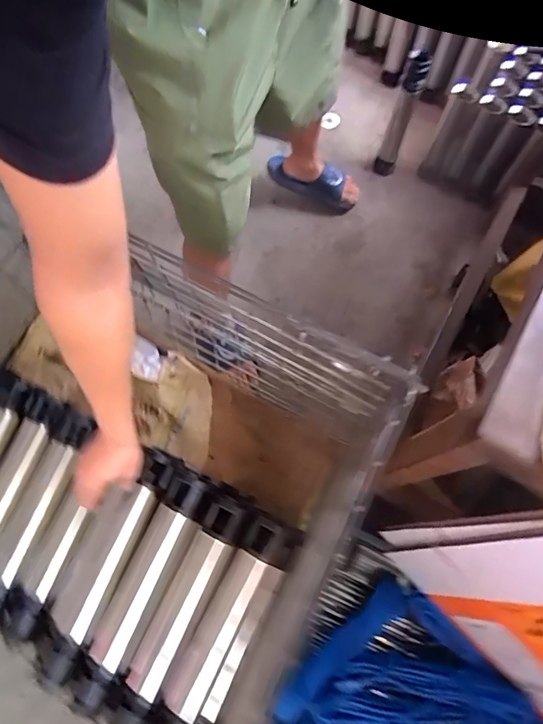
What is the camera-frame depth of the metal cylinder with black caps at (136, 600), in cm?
67.1
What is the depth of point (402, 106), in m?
1.250
